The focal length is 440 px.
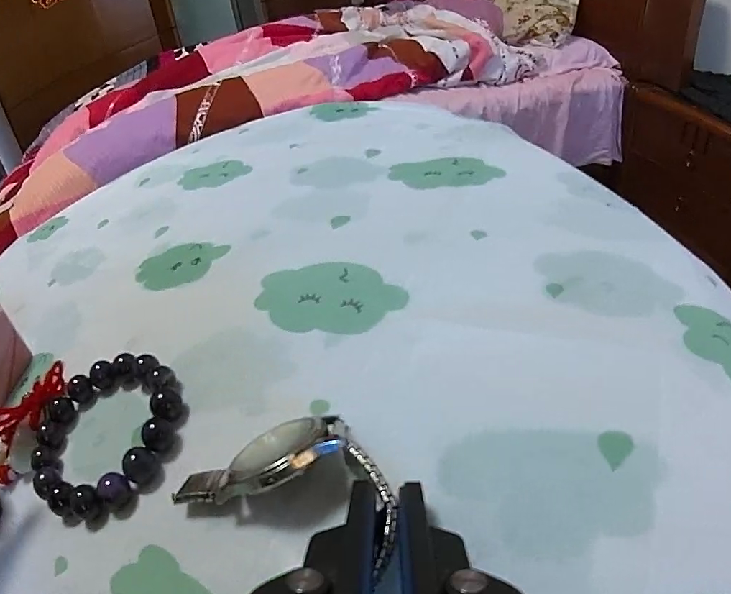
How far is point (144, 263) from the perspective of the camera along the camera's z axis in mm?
258

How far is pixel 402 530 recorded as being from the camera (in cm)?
9.2

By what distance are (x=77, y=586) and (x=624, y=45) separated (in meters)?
1.62

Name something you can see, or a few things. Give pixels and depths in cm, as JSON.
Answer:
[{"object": "watch", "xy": [288, 455], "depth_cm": 11.9}, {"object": "table", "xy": [468, 297], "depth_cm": 17.8}, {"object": "bed", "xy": [324, 67], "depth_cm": 94.6}]

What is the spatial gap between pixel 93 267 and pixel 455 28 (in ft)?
3.78

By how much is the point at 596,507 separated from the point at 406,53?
113.8 centimetres

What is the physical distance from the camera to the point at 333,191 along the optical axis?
0.27 meters

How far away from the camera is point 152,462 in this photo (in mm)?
141

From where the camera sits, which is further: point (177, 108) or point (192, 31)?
point (192, 31)

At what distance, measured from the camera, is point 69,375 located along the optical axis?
0.638 ft

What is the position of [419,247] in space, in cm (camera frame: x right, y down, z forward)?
(2.5, -2.4, 21.0)

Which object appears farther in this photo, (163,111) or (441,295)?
(163,111)

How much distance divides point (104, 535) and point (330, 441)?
0.313ft

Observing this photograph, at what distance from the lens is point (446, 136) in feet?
1.02

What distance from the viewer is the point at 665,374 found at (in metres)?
0.13

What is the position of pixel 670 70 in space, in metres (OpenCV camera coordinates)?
(0.877, -0.740, 0.962)

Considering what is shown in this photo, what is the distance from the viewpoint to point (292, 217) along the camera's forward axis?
0.26 meters

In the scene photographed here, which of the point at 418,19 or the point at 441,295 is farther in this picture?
the point at 418,19
